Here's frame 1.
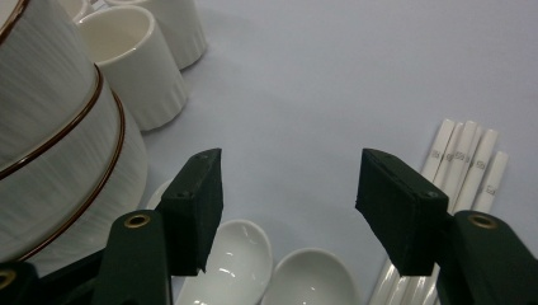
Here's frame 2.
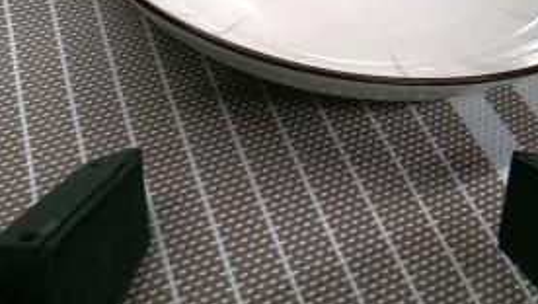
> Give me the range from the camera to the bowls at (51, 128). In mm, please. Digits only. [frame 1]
99
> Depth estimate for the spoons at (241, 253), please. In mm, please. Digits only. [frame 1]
147
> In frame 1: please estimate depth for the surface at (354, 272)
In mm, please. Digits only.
150
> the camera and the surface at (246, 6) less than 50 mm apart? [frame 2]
nope
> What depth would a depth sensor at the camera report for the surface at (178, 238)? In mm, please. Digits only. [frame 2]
100
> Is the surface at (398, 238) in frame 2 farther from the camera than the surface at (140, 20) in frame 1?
nope
